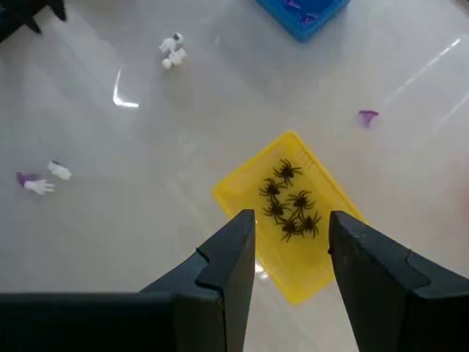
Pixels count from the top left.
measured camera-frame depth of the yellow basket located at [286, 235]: 38.2 cm
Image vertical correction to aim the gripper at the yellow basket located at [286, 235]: down
